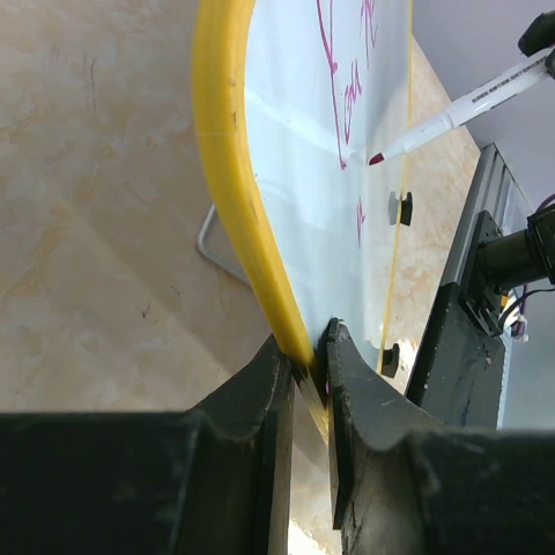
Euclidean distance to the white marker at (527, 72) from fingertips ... 5.1 in.
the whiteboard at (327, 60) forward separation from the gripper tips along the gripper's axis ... 1.2 in.
